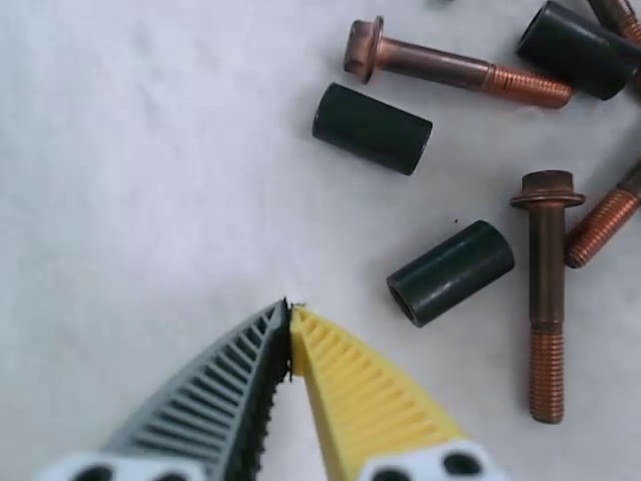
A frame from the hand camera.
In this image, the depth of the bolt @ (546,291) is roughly 13.9 cm.
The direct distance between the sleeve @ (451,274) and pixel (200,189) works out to 9.3 cm.
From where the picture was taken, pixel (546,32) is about 14.4 cm away.
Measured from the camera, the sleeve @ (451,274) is 13.7 cm away.
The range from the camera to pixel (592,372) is 14.8 cm.
